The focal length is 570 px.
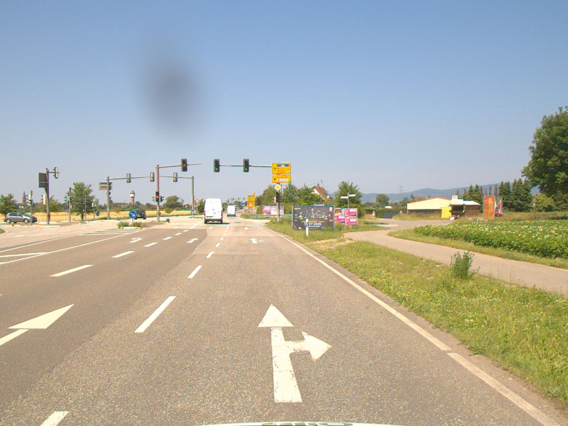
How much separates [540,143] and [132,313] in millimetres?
57323

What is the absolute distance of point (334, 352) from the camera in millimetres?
6225

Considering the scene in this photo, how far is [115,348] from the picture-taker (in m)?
6.41

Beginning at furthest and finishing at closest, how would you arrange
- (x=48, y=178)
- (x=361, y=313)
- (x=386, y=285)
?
(x=48, y=178)
(x=386, y=285)
(x=361, y=313)

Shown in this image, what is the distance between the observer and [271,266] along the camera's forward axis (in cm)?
1636

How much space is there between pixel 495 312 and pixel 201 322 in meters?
3.98

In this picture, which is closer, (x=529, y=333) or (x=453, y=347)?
(x=529, y=333)

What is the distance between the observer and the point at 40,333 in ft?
23.4

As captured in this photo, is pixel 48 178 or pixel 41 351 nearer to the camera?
pixel 41 351

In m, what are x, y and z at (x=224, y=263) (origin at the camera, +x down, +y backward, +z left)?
(1.45, -17.10, 1.78)

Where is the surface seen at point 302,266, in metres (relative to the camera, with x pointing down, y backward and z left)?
(1.44, -16.26, -0.51)

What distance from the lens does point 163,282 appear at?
12513mm

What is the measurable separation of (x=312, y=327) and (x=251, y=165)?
56558mm

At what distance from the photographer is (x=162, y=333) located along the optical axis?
7118 mm

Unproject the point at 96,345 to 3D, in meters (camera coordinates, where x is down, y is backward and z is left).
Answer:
(1.44, -6.48, 2.12)

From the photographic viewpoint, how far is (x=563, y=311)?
873 cm

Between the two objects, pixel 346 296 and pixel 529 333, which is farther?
pixel 346 296

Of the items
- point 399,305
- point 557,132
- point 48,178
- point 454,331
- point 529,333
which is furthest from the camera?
point 48,178

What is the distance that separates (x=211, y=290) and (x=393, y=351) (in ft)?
18.0

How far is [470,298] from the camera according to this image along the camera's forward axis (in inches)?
356

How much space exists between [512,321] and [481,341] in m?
0.43

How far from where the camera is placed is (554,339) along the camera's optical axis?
608 centimetres

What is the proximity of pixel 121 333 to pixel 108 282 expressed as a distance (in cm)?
543
